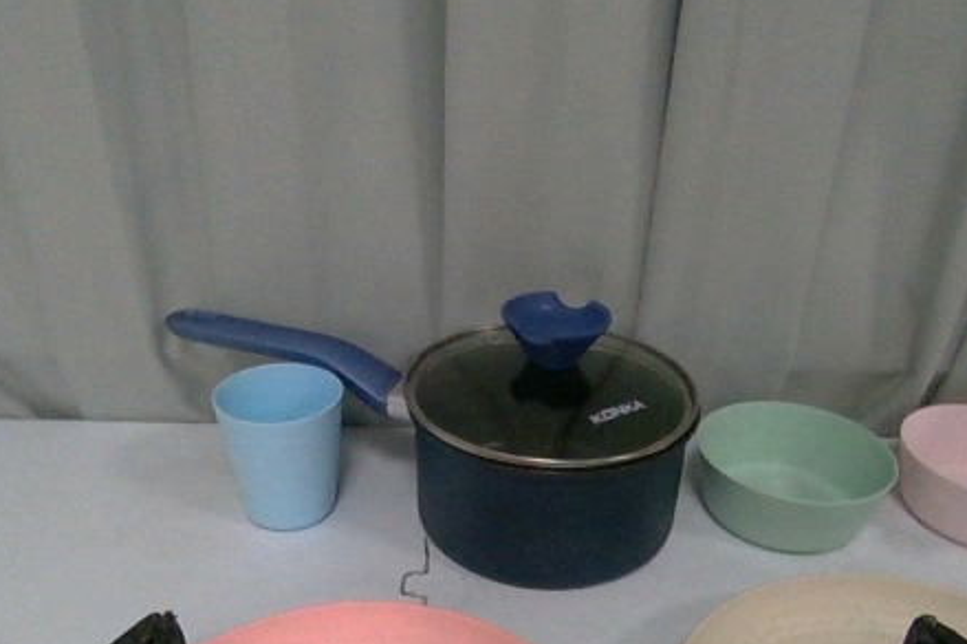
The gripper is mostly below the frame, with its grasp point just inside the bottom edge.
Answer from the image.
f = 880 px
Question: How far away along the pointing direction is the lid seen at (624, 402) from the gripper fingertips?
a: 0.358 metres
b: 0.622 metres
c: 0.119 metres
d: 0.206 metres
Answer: a

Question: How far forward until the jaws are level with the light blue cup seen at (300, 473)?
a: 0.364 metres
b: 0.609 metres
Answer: a

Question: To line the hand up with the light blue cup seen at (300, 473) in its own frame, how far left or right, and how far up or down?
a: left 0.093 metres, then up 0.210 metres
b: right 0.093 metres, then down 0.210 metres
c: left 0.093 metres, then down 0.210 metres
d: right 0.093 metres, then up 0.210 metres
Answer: c

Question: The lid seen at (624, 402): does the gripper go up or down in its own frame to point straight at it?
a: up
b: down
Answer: b

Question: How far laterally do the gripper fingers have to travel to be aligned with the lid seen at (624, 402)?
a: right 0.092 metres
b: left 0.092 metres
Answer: a

